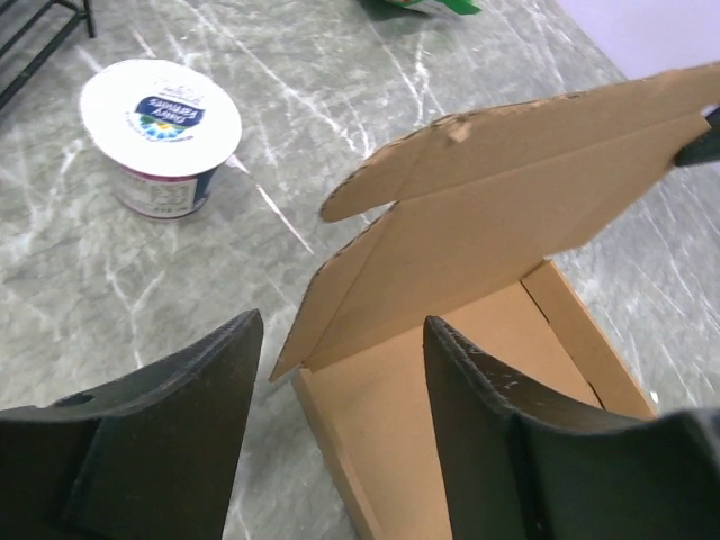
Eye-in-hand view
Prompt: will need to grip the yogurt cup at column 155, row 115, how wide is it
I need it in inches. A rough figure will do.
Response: 3 inches

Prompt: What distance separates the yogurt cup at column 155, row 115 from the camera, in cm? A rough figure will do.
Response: 22 centimetres

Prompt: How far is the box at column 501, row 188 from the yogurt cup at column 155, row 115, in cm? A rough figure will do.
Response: 17 centimetres

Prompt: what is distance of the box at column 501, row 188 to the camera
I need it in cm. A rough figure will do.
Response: 16 centimetres

